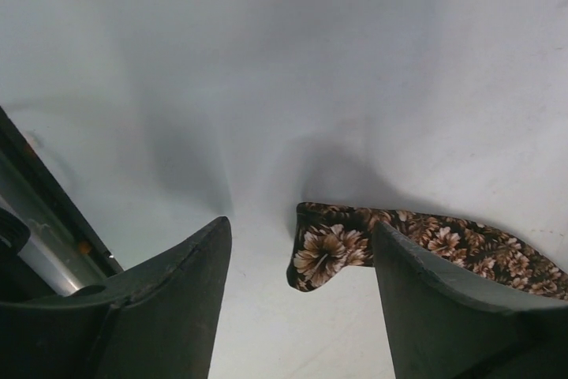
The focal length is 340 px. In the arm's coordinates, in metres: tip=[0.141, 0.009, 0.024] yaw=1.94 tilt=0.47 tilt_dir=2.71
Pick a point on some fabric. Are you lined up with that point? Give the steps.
Fabric: at (483, 249)
Where the gripper would land: (284, 207)
Gap right in the picture ≈ 0.138 m
Gap up in the picture ≈ -0.063 m
Picture right, in the arm's axes = (cos(yaw), sin(yaw)) = (cos(1.94), sin(1.94)) = (-0.361, 0.933)
Picture up, in the arm's axes = (-sin(yaw), cos(yaw)) = (-0.933, -0.361)
Move = gap right × picture right + gap up × picture up = 0.138 × (-0.361, 0.933) + (-0.063) × (-0.933, -0.361) = (0.009, 0.151) m
Target = tip + move = (0.141, 0.009) + (0.009, 0.151) = (0.150, 0.160) m
Distance to move = √(0.009² + 0.151²) = 0.151 m
Lined up (within 0.02 m)? 0.151 ≥ 0.02, so no
